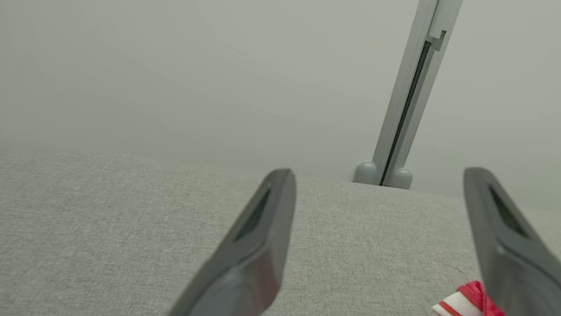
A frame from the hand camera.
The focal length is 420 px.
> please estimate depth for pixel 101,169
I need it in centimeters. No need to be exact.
40 cm
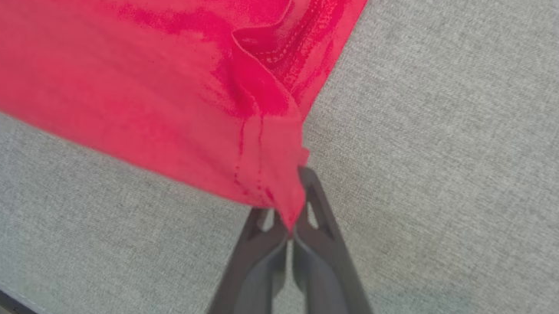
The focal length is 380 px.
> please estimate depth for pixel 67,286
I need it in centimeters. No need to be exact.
17 cm
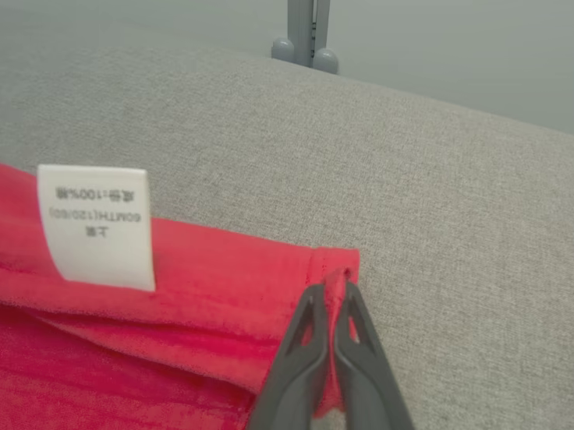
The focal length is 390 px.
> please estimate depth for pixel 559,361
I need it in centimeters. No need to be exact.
14 cm
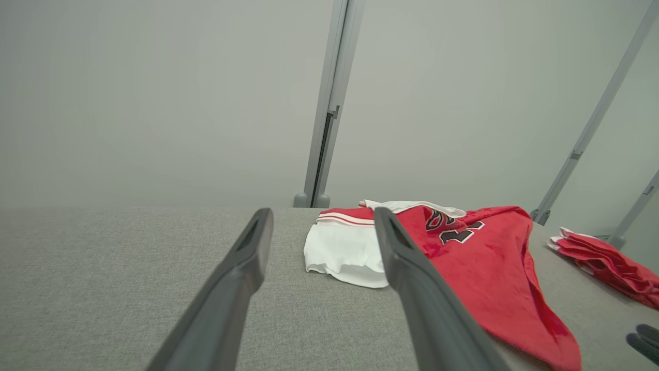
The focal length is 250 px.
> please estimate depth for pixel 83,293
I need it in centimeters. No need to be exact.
21 cm
